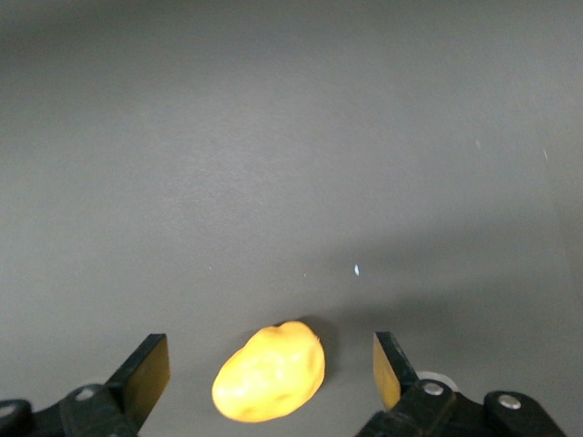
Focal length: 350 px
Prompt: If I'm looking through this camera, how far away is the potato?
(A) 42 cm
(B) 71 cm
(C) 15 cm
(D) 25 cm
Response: D

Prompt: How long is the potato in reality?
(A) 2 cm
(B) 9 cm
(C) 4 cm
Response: B

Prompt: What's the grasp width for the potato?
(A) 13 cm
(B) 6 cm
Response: B

